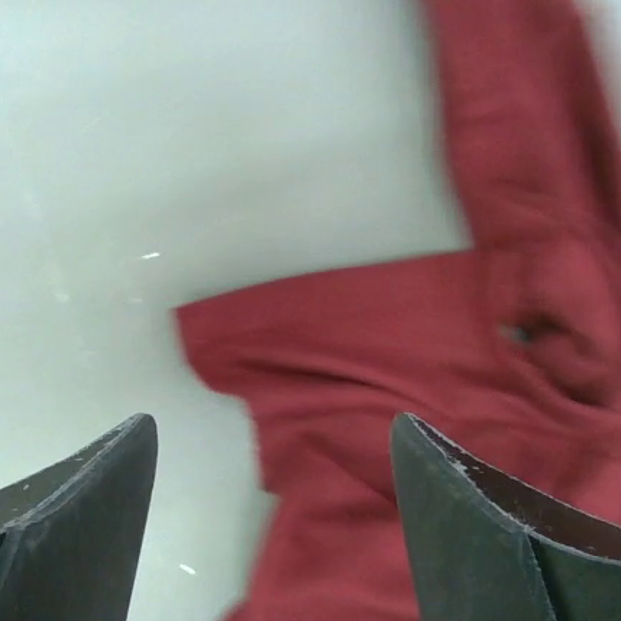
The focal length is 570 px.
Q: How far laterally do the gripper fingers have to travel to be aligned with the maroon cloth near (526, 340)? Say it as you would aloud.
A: Right by thirteen centimetres.
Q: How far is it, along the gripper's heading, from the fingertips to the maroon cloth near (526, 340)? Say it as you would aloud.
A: Eleven centimetres.
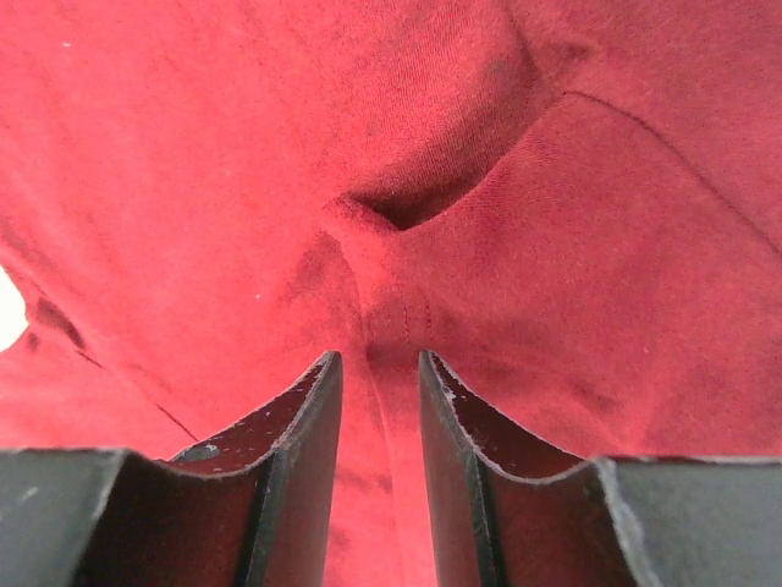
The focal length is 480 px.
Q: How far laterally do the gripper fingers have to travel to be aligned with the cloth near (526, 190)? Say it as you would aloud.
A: Right by four centimetres.
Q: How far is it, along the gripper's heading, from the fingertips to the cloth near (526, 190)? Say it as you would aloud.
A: Two centimetres.
